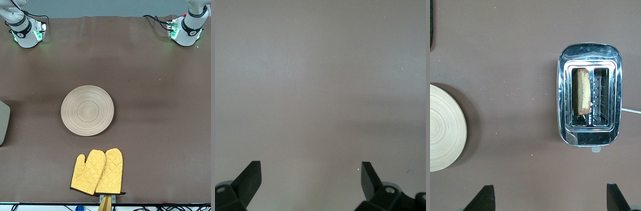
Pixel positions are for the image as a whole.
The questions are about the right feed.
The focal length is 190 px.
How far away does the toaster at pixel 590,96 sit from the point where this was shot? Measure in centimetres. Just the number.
44.5
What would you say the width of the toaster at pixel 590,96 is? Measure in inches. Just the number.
6.0
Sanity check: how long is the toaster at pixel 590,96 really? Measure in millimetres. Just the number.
246
